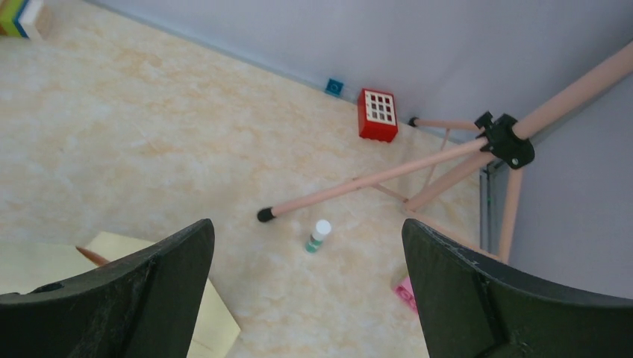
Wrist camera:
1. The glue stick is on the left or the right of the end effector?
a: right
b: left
a
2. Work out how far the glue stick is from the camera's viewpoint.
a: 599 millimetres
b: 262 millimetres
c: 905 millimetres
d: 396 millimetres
d
